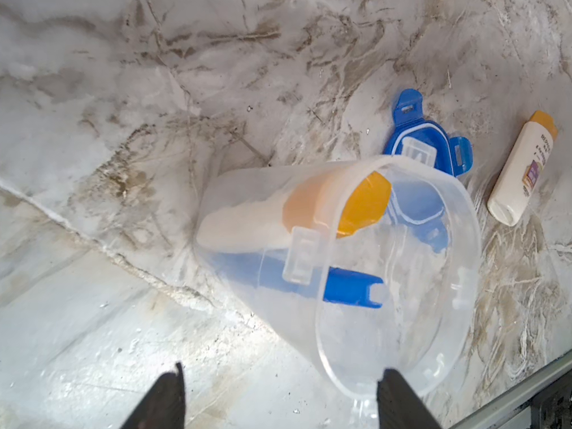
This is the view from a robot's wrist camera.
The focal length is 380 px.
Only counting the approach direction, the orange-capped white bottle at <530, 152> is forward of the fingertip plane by 29 cm.
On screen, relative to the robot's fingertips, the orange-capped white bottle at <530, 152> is higher.
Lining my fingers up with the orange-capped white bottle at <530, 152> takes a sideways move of 25 cm to the right.
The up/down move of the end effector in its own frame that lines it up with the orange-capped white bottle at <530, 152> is 7 cm down.
